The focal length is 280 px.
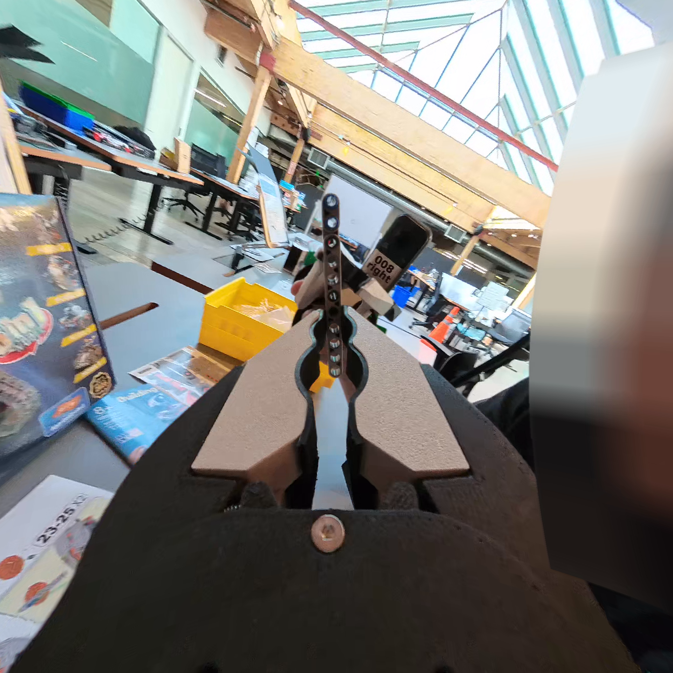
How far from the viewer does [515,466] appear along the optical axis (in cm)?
6.5

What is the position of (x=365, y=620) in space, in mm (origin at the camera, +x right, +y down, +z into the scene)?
(4, 41, 41)

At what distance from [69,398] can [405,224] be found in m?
0.40

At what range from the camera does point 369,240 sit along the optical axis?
390.2 cm

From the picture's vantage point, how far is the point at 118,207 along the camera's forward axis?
11.181 feet

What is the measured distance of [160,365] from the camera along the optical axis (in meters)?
0.46

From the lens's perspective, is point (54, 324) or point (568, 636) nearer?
point (568, 636)

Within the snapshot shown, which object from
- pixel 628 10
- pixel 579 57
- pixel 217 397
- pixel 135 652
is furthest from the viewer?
pixel 579 57

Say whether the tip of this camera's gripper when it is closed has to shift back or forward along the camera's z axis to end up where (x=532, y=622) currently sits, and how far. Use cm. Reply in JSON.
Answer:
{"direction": "back", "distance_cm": 11.2}

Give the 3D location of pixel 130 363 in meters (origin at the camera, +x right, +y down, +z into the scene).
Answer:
(-0.322, 0.042, 0.441)

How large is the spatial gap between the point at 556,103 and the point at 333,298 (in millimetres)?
7349

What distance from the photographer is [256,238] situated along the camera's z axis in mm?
4943

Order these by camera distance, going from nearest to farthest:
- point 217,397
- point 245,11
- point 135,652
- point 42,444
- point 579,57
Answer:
1. point 135,652
2. point 217,397
3. point 42,444
4. point 579,57
5. point 245,11

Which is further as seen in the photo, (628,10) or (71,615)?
(628,10)

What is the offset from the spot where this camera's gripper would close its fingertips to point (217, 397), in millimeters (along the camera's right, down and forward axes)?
(-35, 32, -69)

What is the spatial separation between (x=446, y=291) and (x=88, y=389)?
4727 mm

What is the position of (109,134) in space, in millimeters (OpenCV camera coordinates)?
(-1655, -1473, 2062)

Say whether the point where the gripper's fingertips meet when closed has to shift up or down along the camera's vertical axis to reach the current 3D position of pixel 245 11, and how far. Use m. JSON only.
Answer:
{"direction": "up", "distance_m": 5.731}

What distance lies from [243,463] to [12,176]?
452 mm

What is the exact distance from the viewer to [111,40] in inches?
154.94

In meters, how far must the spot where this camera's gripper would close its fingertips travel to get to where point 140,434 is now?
0.34

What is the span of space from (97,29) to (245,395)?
20.624 feet

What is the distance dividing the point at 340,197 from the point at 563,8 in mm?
4171

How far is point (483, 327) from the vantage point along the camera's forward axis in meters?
4.21

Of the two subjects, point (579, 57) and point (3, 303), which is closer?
point (3, 303)

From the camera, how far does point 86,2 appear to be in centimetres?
347.7

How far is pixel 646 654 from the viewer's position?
0.721ft
